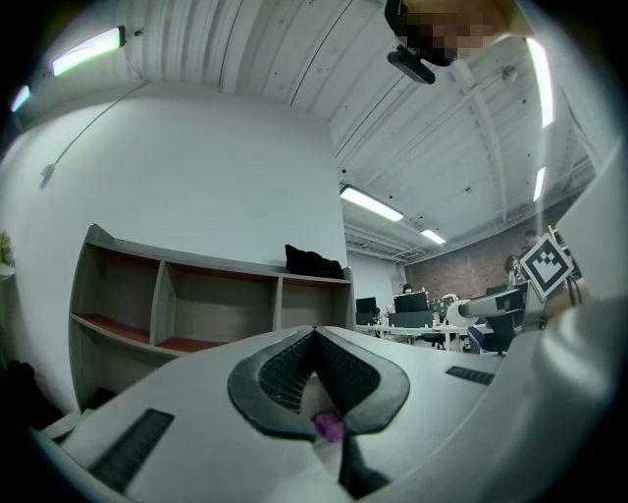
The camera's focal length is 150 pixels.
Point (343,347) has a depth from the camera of 0.08m.
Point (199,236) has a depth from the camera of 0.43m.
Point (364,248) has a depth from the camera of 4.11m.
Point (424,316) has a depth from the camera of 1.78m.
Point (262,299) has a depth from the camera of 0.47m.
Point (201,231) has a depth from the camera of 0.44m.
